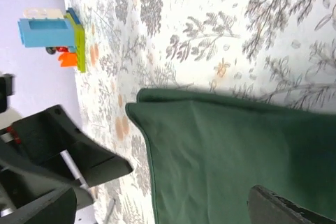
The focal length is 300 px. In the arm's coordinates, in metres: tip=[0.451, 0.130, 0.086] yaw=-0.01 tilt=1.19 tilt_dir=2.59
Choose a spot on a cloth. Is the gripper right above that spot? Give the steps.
Cloth: at (242, 178)
Spot straight below the gripper: (279, 163)
Gap right in the image ≈ -0.033 m
Gap up in the image ≈ -0.024 m
Image right, in the arm's axes = (cos(yaw), sin(yaw)) = (cos(-0.01), sin(-0.01)) = (1.000, -0.010)
Image up, in the arm's axes = (-sin(yaw), cos(yaw)) = (0.010, 1.000)
Move = gap right × image right + gap up × image up = -0.033 × (1.000, -0.010) + (-0.024) × (0.010, 1.000) = (-0.033, -0.024) m
Goal = tip + move = (0.451, 0.130) + (-0.033, -0.024) = (0.418, 0.106) m
Length of the move = √((-0.033)² + (-0.024)²) = 0.041 m
Lined up (within 0.02 m)? 0.041 ≥ 0.02, so no
